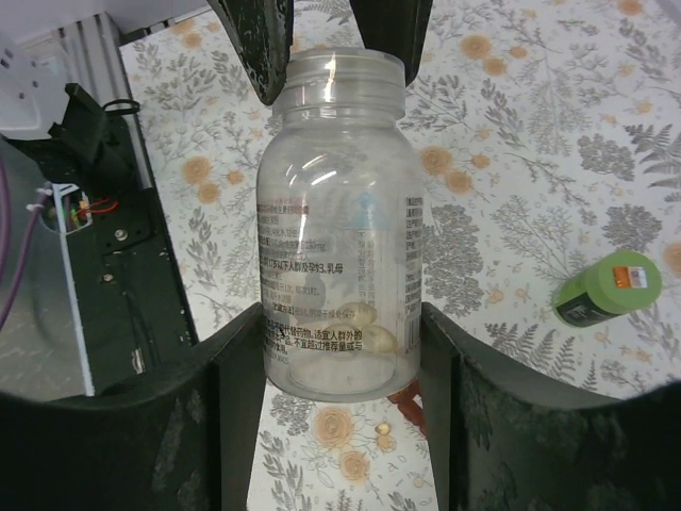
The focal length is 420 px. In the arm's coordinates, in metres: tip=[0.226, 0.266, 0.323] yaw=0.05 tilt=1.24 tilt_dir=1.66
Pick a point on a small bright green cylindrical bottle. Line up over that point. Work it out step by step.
Small bright green cylindrical bottle: pixel (601, 290)
Where the gripper would land: (339, 314)
Gap right in the image ≈ 0.194 m
Gap up in the image ≈ 0.064 m
Image right, in the arm's axes = (cos(yaw), sin(yaw)) = (cos(0.05), sin(0.05)) = (0.999, 0.050)
Image up, in the arm's axes = (-sin(yaw), cos(yaw)) = (-0.050, 0.999)
Move = gap right × image right + gap up × image up = 0.194 × (0.999, 0.050) + 0.064 × (-0.050, 0.999) = (0.191, 0.074) m
New position = tip + move = (0.226, 0.266) + (0.191, 0.074) = (0.417, 0.340) m
Length of the move = √(0.191² + 0.074²) = 0.205 m
Lined up already (within 0.02 m)? 0.205 ≥ 0.02, so no
